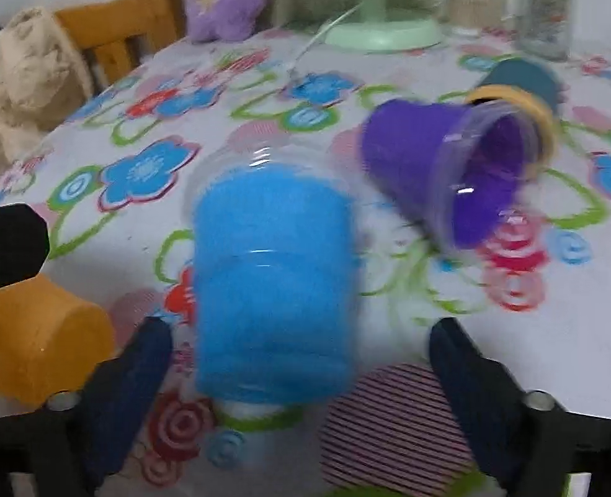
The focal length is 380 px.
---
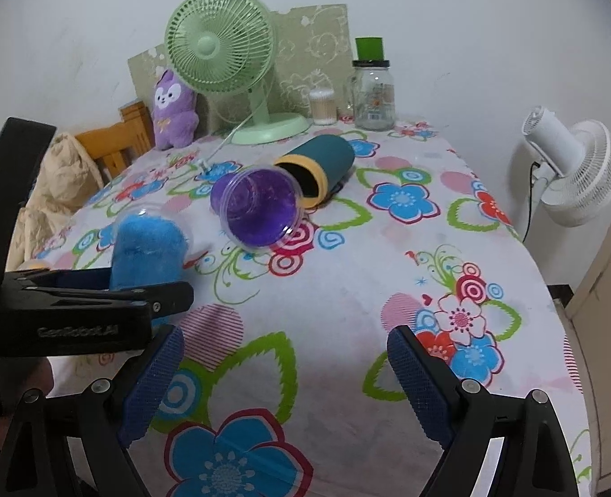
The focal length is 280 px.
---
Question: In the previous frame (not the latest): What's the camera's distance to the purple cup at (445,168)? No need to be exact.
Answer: 139 millimetres

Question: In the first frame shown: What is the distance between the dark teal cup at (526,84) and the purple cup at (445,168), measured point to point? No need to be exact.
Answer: 126 millimetres

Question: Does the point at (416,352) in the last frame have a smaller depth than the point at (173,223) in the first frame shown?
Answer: yes

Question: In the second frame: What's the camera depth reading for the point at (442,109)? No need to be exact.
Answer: 550 millimetres

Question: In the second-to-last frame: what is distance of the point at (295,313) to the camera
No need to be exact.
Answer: 110 millimetres

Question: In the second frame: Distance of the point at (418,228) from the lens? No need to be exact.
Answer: 248 millimetres

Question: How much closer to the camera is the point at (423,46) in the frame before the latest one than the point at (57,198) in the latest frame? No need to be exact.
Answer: 163 millimetres

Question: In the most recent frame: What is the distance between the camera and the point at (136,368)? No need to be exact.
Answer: 73 millimetres

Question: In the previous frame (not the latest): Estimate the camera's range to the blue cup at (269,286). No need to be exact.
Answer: 111 millimetres

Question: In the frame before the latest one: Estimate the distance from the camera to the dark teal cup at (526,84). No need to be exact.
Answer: 197 millimetres

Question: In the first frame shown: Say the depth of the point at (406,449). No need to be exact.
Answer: 123 millimetres

